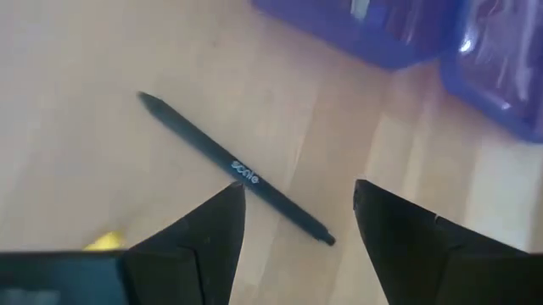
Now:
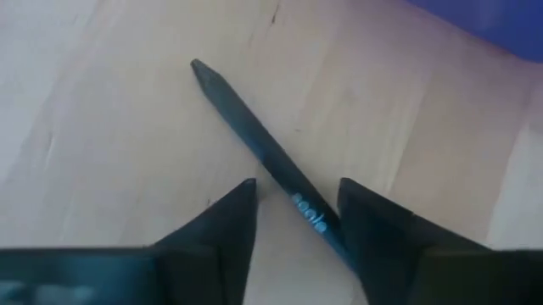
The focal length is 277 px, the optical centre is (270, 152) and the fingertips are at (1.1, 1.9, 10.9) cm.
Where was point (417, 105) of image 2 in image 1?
[313, 105]
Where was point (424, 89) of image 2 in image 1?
[318, 94]
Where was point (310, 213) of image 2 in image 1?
[247, 172]
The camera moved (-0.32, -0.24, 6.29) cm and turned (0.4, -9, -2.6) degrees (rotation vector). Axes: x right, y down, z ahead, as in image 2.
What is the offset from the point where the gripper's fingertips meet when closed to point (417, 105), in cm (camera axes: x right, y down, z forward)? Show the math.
Same point in image 1: (313, 105)
Lens distortion: small
With the camera's turn undone = (313, 105) rotated by (-0.4, 9, 2.6) degrees = (361, 108)
Shift in x = 361 - 417 = -56 px
Pixels from centre = 361 - 270 = 91 px
Depth = (focal length × move right - pixels from centre × move ahead) / shift = (277 × (-0.32) - 91 × 6.29) / (-56) = (-88.64 - 572.39) / (-56) = -661.03 / (-56) = 11.8 cm
Right of the camera = (x - centre x) × depth / focal length = (417 - 270) × 11.8 / 277 = 6.3 cm
Down from the camera = (y - centre y) × depth / focal length = (105 - 152) × 11.8 / 277 = -2.0 cm
Offset = (right, down, depth) - fingertips = (6.3, -2.0, 11.8) - (1.1, 1.9, 10.9) = (5.2, -3.9, 0.9) cm
If I closed now, would that point be between the fingertips? no
